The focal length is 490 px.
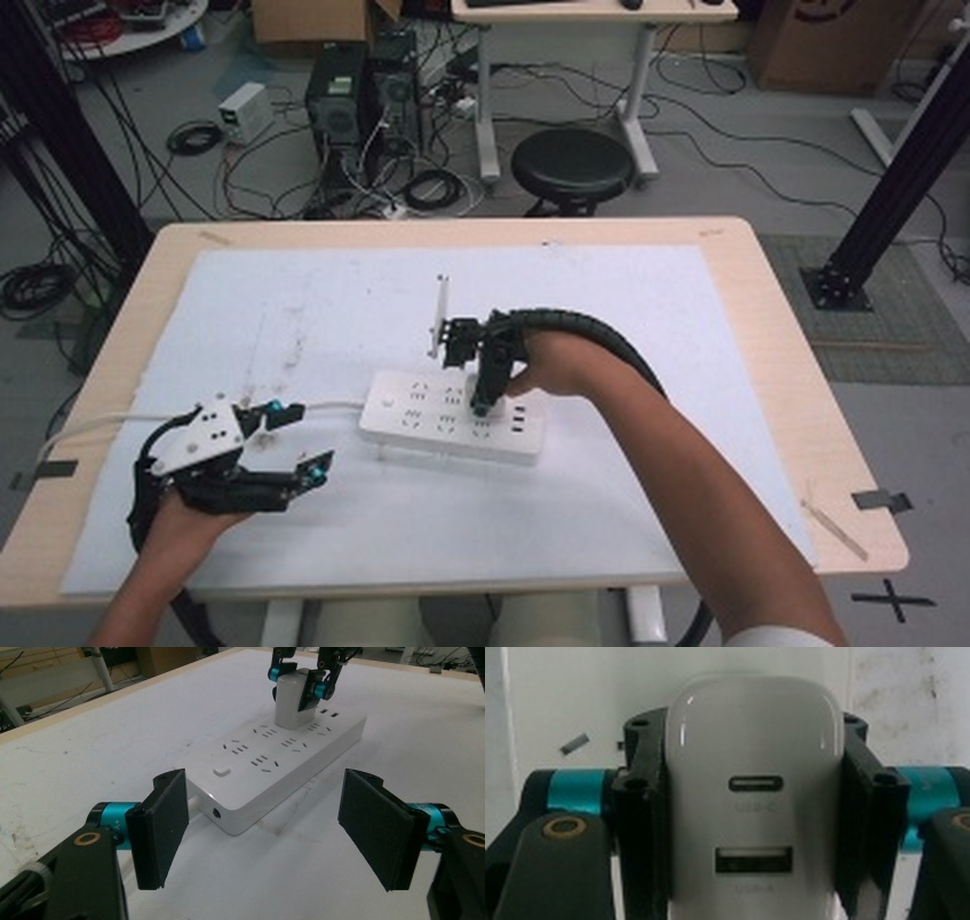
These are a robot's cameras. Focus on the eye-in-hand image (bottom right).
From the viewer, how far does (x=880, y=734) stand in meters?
0.159

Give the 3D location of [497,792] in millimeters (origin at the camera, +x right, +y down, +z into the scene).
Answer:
(-72, 3, 150)

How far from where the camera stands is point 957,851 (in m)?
0.065

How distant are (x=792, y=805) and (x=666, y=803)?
0.065ft

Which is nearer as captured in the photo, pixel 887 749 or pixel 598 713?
pixel 598 713

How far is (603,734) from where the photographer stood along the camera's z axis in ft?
0.395

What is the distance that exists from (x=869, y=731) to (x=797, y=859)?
0.092 meters

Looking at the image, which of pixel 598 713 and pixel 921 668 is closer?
pixel 598 713

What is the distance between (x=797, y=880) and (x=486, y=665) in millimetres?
115

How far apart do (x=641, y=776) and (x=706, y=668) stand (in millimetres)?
54

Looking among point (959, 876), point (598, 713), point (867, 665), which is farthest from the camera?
point (867, 665)

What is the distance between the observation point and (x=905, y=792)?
0.236 ft

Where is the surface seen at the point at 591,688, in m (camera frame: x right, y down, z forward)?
(-0.033, -0.023, 0.118)

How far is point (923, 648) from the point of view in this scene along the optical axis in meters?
0.154

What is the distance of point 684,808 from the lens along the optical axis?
0.077 m

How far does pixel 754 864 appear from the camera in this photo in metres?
0.077

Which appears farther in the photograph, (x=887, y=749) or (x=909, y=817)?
(x=887, y=749)

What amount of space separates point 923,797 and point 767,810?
2.4 centimetres

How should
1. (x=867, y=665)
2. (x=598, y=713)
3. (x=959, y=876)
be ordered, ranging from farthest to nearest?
(x=867, y=665), (x=598, y=713), (x=959, y=876)

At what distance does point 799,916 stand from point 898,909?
0.352 feet

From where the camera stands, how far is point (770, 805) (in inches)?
3.00

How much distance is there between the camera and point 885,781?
2.93 inches

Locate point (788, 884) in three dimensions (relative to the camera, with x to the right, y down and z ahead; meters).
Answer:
(0.010, 0.016, 0.079)
